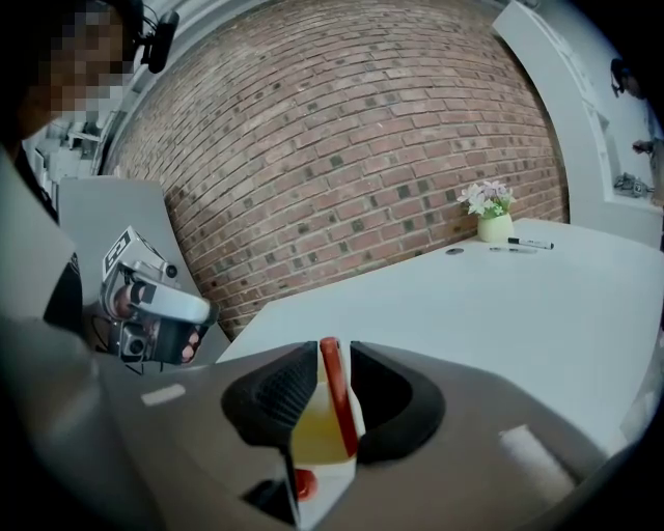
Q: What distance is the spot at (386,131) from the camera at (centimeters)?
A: About 42.9 cm
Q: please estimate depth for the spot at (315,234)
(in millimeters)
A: About 562 mm
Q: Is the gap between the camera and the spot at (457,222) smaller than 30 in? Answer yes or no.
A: Yes
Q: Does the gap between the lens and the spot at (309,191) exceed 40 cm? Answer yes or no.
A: Yes
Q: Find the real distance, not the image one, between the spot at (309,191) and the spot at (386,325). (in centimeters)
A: About 47.7 cm
